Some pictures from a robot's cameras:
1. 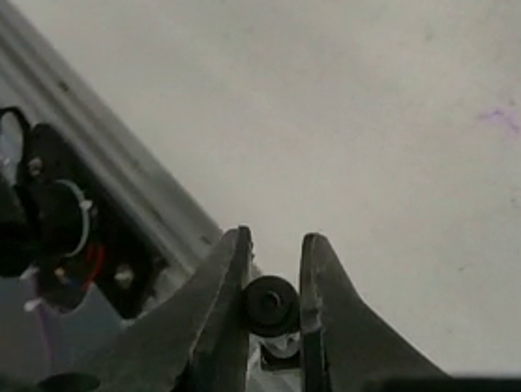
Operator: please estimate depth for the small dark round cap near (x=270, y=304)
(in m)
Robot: roughly 0.123 meters
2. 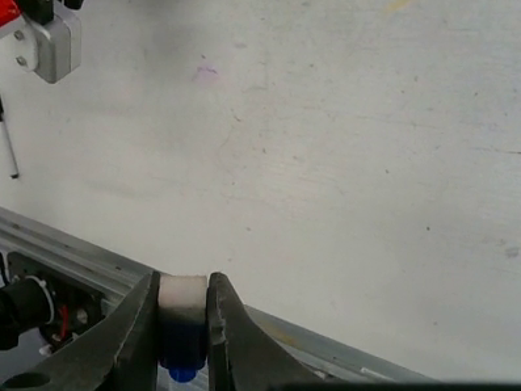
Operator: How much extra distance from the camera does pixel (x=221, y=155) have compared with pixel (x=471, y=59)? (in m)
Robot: roughly 0.120 meters
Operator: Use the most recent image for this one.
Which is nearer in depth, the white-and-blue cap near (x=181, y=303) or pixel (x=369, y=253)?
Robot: the white-and-blue cap near (x=181, y=303)
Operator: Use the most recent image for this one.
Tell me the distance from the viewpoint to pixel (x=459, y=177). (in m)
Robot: roughly 0.313 meters
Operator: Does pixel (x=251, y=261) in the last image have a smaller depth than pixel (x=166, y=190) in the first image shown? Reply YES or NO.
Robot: YES
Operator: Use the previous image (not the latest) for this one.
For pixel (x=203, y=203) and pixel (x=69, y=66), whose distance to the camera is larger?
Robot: pixel (x=69, y=66)
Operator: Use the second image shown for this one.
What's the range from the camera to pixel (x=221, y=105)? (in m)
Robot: roughly 0.407 meters
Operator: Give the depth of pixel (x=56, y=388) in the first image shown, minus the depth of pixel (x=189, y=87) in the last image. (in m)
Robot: -0.346 meters
